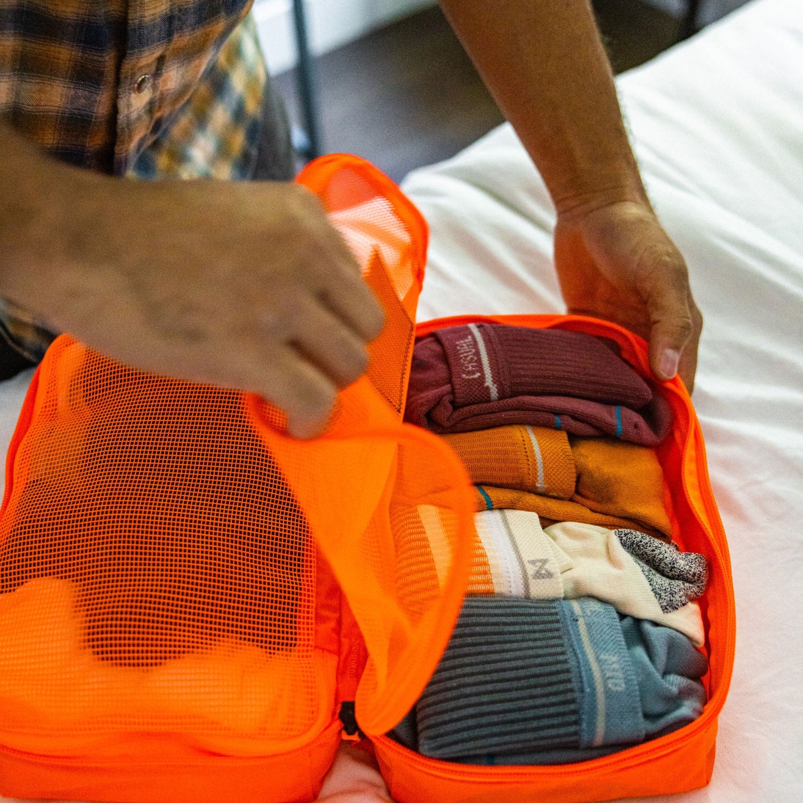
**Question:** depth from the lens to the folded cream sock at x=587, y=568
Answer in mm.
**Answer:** 677 mm.

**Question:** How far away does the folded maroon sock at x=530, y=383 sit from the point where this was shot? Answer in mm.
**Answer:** 740 mm.

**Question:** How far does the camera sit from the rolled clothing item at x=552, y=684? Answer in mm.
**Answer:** 634 mm.

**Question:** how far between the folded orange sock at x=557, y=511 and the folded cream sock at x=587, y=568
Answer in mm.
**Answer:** 47 mm.

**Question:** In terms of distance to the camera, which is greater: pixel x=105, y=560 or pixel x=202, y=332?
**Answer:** Pixel x=105, y=560.

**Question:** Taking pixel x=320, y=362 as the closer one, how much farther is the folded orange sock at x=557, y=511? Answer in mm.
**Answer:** 202 mm.

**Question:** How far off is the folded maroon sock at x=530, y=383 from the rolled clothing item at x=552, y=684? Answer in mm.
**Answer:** 195 mm.

